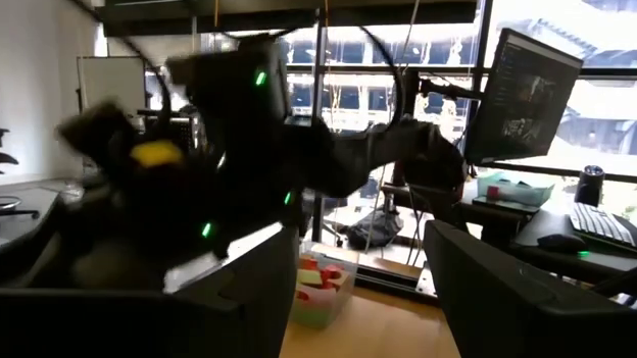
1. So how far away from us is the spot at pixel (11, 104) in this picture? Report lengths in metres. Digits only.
4.013
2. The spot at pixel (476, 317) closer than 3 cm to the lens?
No.
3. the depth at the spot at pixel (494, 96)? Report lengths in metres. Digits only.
0.917
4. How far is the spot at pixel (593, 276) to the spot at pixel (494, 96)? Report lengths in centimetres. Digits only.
52.2
